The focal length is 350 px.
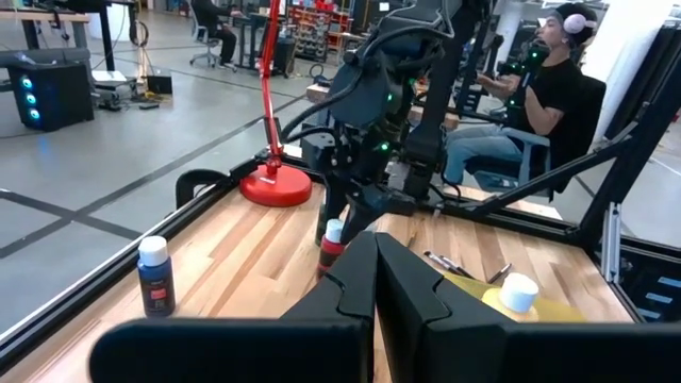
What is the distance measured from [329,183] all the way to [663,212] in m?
4.034

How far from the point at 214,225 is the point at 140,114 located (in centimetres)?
402.1

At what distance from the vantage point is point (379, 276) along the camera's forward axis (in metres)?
0.087

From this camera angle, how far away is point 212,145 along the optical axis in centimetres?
346.2

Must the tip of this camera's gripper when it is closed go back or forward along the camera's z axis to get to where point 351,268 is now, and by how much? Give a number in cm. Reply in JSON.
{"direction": "back", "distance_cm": 3.1}

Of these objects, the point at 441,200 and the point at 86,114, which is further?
the point at 86,114

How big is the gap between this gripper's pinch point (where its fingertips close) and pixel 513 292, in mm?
246

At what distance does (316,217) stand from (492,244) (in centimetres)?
35.9

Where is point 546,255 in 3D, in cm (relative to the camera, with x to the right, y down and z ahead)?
(40.9, 12.2, 68.8)

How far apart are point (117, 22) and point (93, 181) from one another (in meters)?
3.305

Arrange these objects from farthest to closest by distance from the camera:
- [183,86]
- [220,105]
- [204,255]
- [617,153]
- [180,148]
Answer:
1. [183,86]
2. [220,105]
3. [180,148]
4. [617,153]
5. [204,255]

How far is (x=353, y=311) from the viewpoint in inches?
2.41

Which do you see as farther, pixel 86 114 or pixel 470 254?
pixel 86 114

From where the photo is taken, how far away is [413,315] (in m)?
0.065

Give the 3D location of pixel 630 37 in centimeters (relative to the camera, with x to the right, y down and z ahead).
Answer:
(322.0, -176.2, 381.5)

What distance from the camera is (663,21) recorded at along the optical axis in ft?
12.211

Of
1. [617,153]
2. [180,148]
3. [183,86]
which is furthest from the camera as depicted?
[183,86]

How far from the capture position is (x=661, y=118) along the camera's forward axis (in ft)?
1.950

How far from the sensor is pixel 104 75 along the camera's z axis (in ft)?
13.587

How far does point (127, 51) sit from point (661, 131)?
6228mm

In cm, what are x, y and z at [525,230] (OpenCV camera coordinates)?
(40.2, 7.8, 75.6)

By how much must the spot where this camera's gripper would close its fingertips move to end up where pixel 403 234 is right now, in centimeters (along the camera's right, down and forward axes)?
(10.9, 5.8, 56.6)

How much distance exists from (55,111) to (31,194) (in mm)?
1404

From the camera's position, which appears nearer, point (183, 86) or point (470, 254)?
point (470, 254)

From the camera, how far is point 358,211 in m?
0.430

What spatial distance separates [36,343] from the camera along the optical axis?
358 mm

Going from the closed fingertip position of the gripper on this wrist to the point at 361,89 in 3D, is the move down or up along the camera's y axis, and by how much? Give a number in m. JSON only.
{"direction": "up", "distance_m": 0.124}
